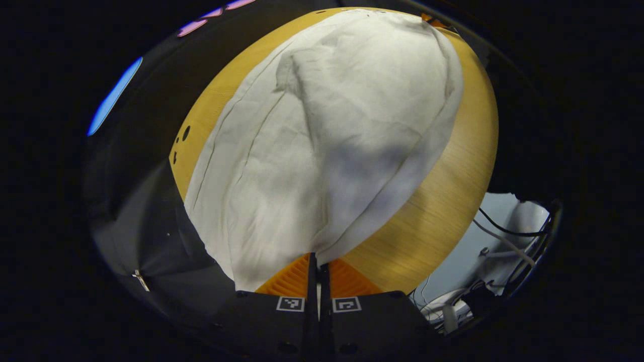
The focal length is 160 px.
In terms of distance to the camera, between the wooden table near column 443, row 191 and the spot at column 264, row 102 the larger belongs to the spot at column 264, row 102.
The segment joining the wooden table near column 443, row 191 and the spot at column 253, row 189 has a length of 19.9 cm.
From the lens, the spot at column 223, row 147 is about 21.4 cm away.
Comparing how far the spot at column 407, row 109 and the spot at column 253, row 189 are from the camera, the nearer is the spot at column 407, row 109.
